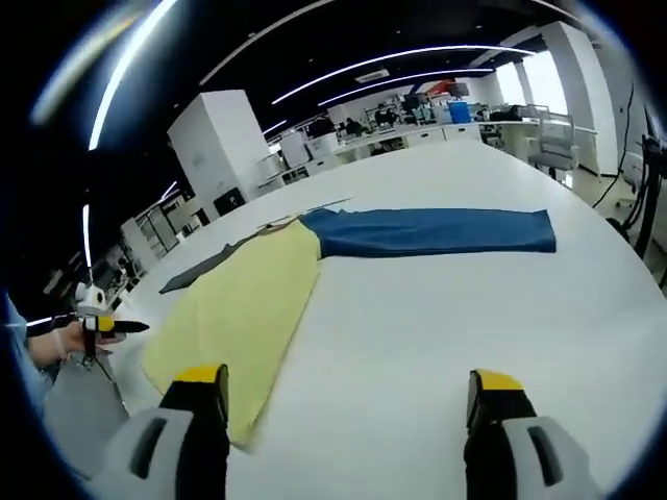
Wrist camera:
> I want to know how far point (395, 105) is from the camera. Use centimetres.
About 459.2 centimetres
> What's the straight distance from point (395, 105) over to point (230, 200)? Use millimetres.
About 4886 millimetres
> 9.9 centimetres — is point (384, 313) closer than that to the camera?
No
